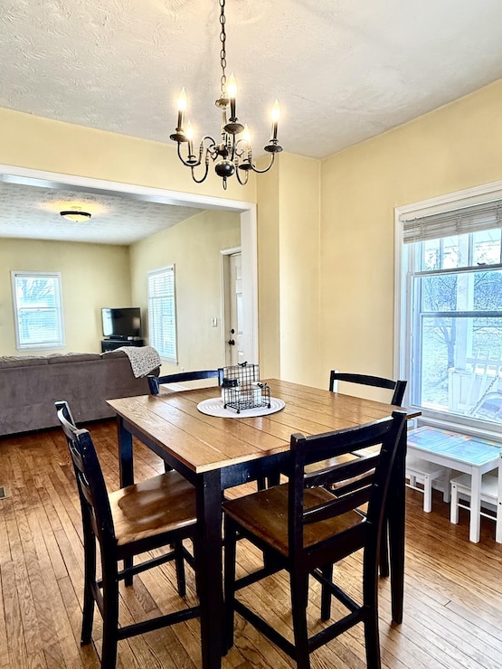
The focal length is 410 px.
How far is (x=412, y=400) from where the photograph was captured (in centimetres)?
324

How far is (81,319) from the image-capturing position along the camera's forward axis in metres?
8.09

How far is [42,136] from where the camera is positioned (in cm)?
291

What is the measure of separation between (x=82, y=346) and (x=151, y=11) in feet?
23.2

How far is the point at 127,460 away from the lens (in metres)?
1.99

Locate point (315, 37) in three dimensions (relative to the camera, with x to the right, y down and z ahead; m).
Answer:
(0.32, -1.50, 2.15)

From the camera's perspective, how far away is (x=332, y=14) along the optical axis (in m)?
1.99

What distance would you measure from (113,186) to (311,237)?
1.78 meters

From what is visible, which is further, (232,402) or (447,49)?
(447,49)

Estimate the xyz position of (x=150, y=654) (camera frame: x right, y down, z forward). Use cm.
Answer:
(-40, 126, 154)

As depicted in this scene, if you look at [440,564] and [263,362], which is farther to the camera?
[263,362]

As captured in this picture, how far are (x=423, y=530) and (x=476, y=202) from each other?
2.10 meters

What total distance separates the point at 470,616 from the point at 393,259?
239 cm

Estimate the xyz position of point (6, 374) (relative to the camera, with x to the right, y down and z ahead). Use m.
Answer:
(-2.57, 0.43, 4.20)

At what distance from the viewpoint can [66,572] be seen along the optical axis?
2048 millimetres

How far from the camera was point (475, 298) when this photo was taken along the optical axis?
2825 mm

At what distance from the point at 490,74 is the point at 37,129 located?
2939mm

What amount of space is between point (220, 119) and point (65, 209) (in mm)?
3286

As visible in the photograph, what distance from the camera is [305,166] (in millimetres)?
3792

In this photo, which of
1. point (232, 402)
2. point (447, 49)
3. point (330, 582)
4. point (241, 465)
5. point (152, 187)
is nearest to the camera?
point (241, 465)

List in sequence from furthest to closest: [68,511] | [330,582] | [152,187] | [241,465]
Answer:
[152,187] → [68,511] → [330,582] → [241,465]

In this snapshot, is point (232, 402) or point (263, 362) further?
point (263, 362)

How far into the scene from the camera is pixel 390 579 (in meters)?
1.87
